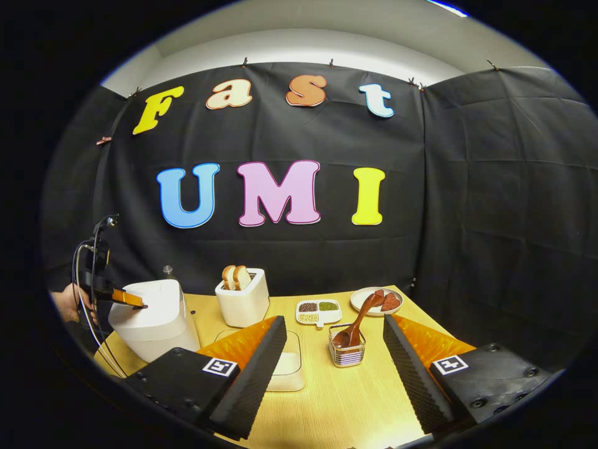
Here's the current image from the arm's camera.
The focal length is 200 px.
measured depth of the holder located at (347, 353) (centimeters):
34
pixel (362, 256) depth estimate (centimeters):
92
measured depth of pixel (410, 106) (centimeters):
89
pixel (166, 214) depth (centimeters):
77
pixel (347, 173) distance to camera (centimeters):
87
